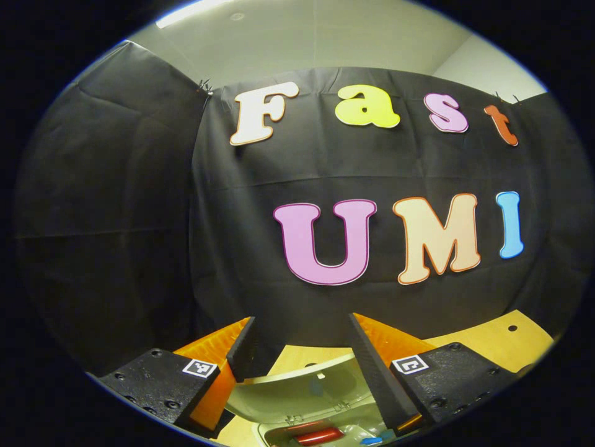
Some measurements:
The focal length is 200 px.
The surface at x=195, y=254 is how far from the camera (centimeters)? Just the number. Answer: 63.6
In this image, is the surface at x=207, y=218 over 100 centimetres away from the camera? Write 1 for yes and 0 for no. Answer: 0
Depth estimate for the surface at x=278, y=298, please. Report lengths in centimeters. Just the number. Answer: 59.4
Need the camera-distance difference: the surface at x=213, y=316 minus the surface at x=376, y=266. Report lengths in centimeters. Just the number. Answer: 12.7
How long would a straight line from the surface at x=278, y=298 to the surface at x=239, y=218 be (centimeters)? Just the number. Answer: 31.5
